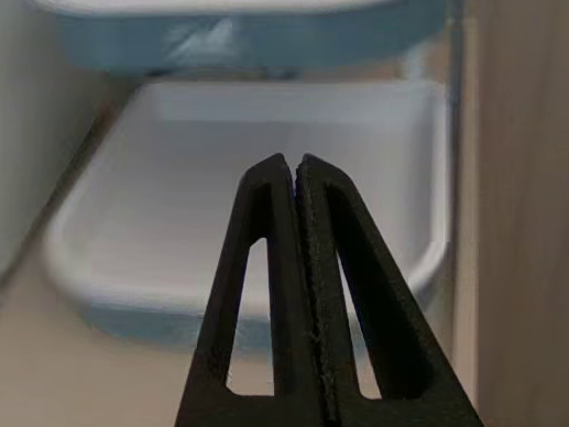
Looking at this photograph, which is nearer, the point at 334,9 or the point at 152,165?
the point at 334,9

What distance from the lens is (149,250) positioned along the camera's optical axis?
679 mm

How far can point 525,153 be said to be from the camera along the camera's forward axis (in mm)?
1075

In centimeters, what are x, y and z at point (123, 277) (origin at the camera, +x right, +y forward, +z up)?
(-14.4, 64.0, -5.7)

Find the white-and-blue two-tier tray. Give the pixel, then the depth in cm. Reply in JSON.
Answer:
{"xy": [254, 8], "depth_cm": 49.8}

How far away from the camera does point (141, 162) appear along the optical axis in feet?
2.563

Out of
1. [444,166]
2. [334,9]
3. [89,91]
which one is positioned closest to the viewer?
[334,9]

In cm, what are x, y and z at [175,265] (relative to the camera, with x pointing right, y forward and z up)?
(-10.0, 65.9, -4.7)

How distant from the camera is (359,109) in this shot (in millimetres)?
806

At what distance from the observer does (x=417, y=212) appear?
66.0 cm

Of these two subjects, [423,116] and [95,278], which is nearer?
[95,278]

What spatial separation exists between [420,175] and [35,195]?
0.381 meters

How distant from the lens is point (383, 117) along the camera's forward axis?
31.56 inches

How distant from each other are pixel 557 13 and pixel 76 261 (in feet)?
2.234

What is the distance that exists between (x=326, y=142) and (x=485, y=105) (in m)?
0.352

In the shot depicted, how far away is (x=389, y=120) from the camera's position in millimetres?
800

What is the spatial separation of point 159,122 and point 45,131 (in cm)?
14.5

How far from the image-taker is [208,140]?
813 mm
